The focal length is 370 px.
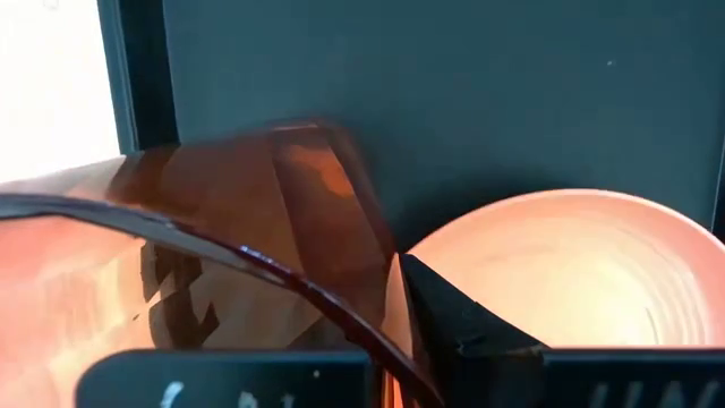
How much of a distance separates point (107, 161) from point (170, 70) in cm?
6.2

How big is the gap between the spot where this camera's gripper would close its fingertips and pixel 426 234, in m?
0.103

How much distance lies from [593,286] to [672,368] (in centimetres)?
19.7

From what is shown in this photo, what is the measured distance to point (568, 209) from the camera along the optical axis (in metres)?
0.186

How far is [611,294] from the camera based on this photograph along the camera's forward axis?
7.98 inches

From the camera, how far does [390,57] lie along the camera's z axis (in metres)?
0.190

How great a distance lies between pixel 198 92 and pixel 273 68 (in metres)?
0.042

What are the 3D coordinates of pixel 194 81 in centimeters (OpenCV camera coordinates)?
(-9.0, -6.6, 19.1)

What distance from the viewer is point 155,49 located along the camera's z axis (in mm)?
183

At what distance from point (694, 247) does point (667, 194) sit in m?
0.037

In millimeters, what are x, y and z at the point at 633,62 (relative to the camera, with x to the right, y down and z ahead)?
(142, -77, 192)

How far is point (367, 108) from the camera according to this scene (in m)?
0.195

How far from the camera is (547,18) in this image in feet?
0.614

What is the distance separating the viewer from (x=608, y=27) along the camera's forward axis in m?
0.188

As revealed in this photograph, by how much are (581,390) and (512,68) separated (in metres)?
0.189

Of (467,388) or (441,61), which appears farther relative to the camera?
(441,61)

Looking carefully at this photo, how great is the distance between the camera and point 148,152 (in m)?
0.189

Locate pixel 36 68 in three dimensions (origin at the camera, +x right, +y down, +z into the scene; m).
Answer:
(-0.173, -0.073, 0.191)

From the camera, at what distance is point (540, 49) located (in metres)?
0.190

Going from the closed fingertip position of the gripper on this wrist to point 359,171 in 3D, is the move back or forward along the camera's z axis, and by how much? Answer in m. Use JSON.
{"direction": "forward", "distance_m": 0.092}

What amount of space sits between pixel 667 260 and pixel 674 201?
0.039 metres

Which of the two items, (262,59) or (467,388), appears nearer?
(467,388)

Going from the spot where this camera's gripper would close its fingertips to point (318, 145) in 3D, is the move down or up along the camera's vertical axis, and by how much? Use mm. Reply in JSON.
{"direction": "up", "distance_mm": 53}

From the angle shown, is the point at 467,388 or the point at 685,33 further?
the point at 685,33

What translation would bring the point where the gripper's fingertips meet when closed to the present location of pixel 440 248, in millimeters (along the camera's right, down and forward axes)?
(28, 2, 79)
